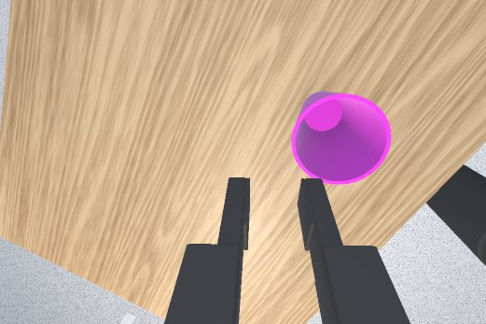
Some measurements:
- fingertips to the cup at (340, 137) along approach axis: 0.104 m
- point (286, 17) depth along approach from the gripper tips: 0.176 m
- the cup at (340, 137) left-right relation to gripper: right
- gripper lateral delta to point (186, 176): left by 0.114 m
- axial distance tip to point (170, 22): 0.192 m
